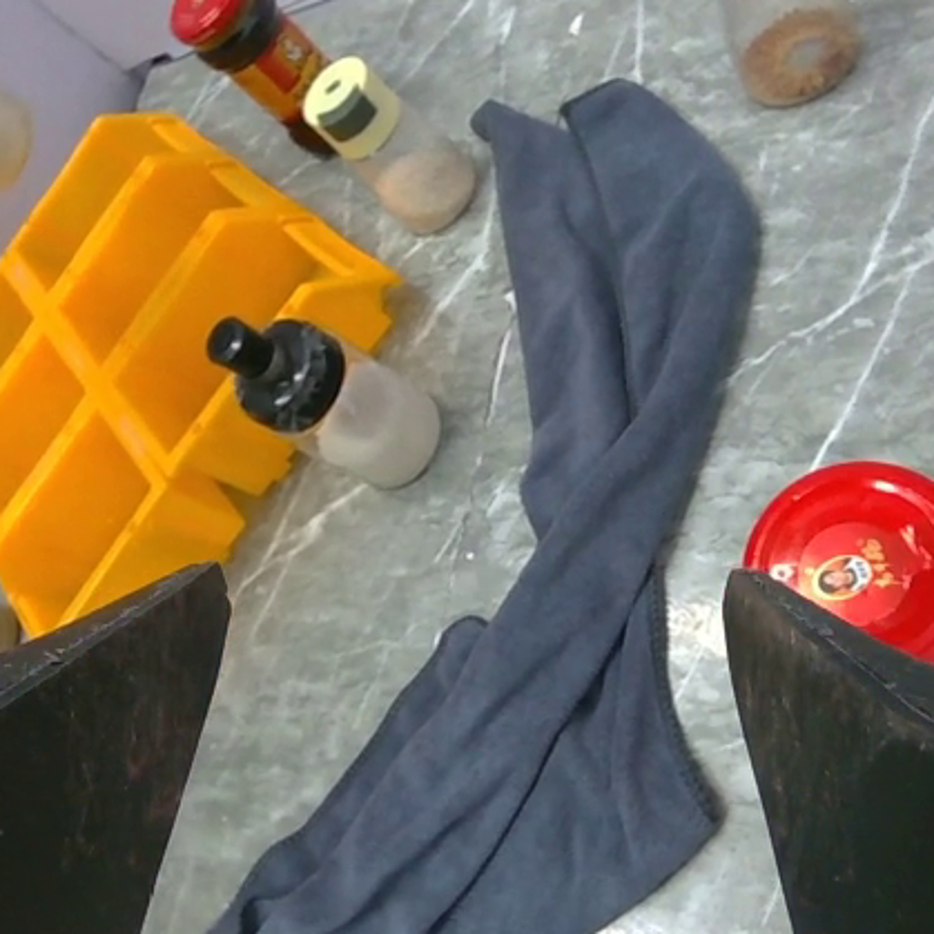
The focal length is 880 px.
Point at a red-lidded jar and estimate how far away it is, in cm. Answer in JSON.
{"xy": [228, 16], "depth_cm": 55.2}
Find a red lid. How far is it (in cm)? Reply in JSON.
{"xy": [872, 540], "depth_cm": 24.5}
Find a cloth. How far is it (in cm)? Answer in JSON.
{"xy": [524, 794], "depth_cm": 40.9}
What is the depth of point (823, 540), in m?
0.252
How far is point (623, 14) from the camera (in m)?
0.553
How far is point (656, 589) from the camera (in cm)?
41.5
